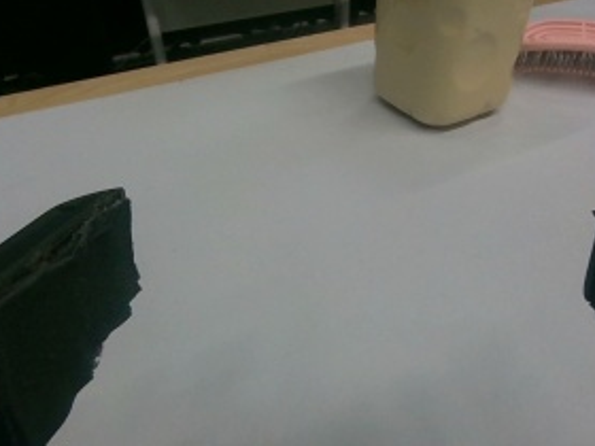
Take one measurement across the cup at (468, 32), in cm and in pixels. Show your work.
Real size ≈ 9.6 cm
Opposite edges: (376, 24), (520, 37)
Size in pixels = √((520 − 376)² + (37 − 24)²) = 145 px
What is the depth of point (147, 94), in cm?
38.6
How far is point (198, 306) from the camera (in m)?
0.21
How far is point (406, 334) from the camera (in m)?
0.20
